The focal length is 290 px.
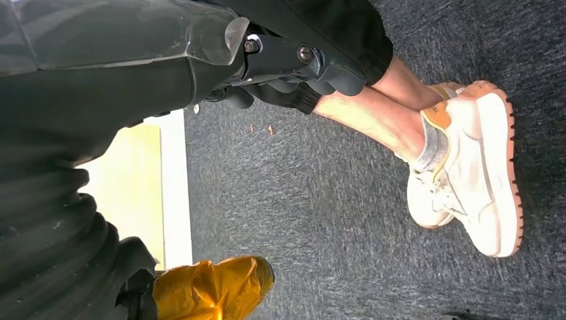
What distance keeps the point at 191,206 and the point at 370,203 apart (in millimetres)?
1019

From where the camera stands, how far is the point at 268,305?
3.073 feet

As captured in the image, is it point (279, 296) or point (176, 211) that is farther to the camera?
point (176, 211)

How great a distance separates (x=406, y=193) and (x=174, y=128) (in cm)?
132.0

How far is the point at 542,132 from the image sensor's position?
45.3 cm

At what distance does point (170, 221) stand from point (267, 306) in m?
0.763

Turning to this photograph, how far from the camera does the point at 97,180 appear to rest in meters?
1.324

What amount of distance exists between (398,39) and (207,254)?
111.3 cm

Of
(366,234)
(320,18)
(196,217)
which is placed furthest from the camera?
(196,217)

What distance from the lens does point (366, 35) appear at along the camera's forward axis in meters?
0.385

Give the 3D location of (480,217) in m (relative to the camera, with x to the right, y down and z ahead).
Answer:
(0.288, 0.080, 0.420)

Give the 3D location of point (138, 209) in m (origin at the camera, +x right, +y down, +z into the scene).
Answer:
(-0.725, 0.230, 1.416)

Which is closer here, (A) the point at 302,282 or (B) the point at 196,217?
(A) the point at 302,282

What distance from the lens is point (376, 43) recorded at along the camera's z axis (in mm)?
395

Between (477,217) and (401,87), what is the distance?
22.4 centimetres

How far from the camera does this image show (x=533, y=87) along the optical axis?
0.463 meters

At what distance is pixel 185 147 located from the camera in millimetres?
1511

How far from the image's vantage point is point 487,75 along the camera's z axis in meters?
0.511

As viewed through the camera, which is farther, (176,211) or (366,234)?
(176,211)

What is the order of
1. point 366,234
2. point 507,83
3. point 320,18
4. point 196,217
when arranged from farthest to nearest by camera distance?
point 196,217
point 366,234
point 507,83
point 320,18

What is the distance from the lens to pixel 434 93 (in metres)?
0.473

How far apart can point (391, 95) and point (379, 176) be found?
0.870 ft

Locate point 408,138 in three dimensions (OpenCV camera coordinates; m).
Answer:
(0.183, -0.036, 0.427)
